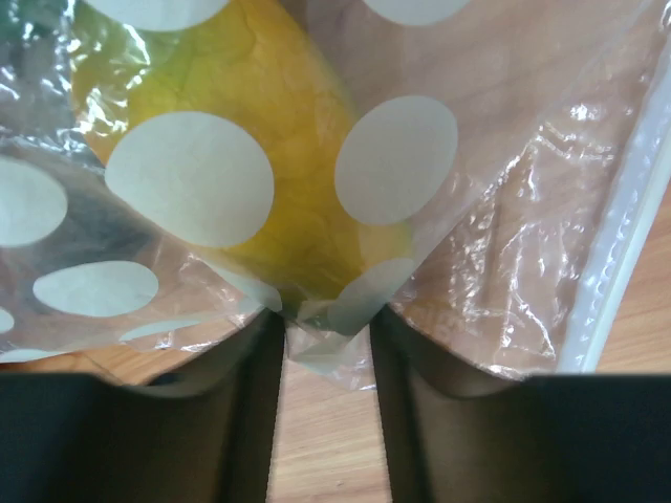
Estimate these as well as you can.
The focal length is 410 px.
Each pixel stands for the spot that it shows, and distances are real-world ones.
> What is the Euclidean distance between the spot at pixel (125, 170) and the spot at pixel (204, 25)? No need to be exact. Tell me briefly.
About 3 cm, straight-line.
> Distance of the spot at pixel (125, 170) from the lens? No need to be exact. Tell me briefly.
It's roughly 8 cm from the lens.
> Depth-wise, which is further back, the spot at pixel (511, 293) or the spot at pixel (194, 390)? Tell me briefly.
The spot at pixel (511, 293).
> What's the distance to the spot at pixel (559, 73) from the camera position? No need to be exact. Tell me briefly.
Maybe 12 cm.
> Camera-to-spot at pixel (204, 25) range? No need to be exact. Tell me briefly.
About 7 cm from the camera.
> Let me know the depth of the spot at pixel (532, 328). No need to be exact. Tell me briefly.
About 14 cm.
> What's the straight distance from the spot at pixel (203, 187) over to the spot at pixel (511, 293)? No need to be exact. Tell me briefly.
I'd say 11 cm.
